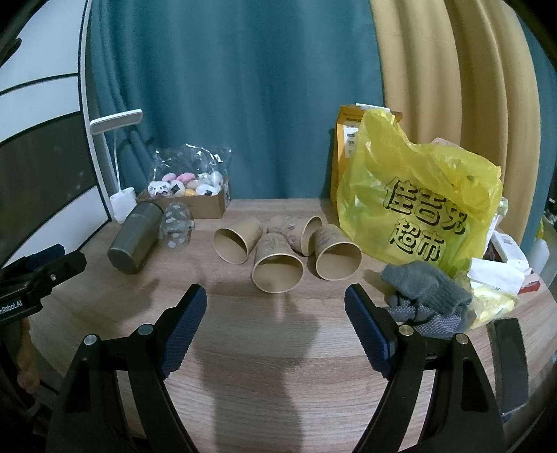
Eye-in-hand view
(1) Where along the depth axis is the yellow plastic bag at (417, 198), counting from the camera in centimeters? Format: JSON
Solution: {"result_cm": 31.5}
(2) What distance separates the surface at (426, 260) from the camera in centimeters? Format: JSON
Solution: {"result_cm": 29.0}
